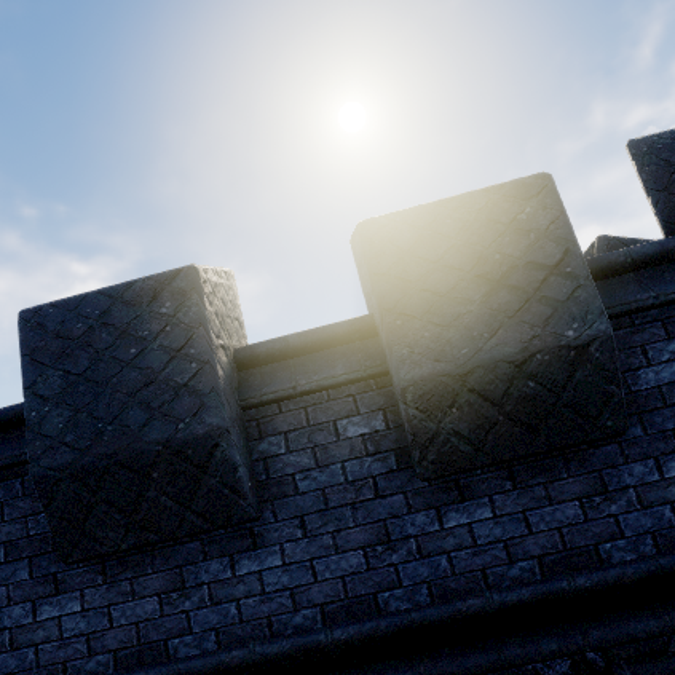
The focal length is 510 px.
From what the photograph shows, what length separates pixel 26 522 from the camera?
3.68m

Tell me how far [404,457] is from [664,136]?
10.7ft

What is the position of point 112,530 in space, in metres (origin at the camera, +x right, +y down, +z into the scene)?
(-1.51, 1.30, 3.29)

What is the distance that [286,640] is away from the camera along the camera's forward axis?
3.26 metres

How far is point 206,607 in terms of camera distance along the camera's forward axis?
3404mm

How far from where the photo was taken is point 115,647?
11.1 feet

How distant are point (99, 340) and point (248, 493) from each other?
4.80 ft

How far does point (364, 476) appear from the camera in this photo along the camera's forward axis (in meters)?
3.56

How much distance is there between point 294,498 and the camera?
3.56 metres

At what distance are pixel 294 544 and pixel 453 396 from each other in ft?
4.96

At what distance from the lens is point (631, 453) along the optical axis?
3458 mm

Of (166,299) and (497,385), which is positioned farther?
(166,299)

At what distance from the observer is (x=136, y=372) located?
11.1ft

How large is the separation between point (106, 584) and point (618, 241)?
637 cm

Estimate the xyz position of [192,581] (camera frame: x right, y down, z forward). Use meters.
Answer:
(-1.03, 1.73, 3.46)

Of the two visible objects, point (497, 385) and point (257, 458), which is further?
point (257, 458)

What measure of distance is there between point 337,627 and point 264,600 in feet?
1.75

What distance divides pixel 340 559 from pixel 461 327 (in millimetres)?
1768

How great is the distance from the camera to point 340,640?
323cm

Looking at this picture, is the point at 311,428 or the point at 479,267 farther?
the point at 311,428

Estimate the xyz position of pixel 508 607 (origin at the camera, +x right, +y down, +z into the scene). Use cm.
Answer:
(110, 175, 322)
